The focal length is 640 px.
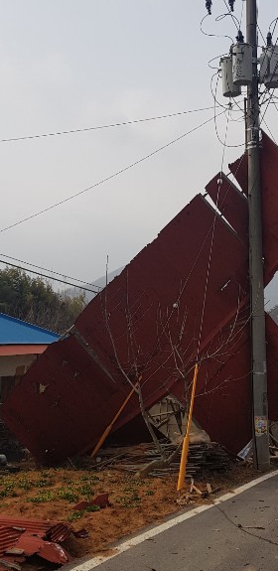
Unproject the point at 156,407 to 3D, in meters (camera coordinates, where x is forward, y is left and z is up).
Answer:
(14.13, -0.38, -2.66)

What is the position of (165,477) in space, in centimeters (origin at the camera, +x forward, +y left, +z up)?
(1078, -44, -317)

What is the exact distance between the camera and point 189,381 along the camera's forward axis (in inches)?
497

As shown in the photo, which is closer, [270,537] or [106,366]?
[270,537]

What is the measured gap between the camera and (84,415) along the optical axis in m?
13.3

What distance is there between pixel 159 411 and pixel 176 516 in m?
5.89

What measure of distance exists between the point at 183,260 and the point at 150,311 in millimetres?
1222

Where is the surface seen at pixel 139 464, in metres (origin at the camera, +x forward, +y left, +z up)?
(12.12, -0.02, -3.32)

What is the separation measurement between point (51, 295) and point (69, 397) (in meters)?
32.4

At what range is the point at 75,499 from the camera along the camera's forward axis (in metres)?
9.08

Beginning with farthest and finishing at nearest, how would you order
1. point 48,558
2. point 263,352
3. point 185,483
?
point 263,352, point 185,483, point 48,558

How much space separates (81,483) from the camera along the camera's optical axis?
10467 millimetres

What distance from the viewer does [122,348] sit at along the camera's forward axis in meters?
13.1

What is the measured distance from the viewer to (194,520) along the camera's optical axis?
7.99 meters

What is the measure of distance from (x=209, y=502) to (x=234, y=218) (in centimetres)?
594

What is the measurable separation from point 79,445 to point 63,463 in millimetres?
495

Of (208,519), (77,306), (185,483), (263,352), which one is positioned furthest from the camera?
(77,306)

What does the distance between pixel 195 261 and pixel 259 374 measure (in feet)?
8.44

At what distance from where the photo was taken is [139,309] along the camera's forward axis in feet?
43.0

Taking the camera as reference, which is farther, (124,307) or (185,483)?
(124,307)

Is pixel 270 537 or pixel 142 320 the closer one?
pixel 270 537

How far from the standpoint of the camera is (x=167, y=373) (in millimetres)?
12933

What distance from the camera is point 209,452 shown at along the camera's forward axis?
11293mm
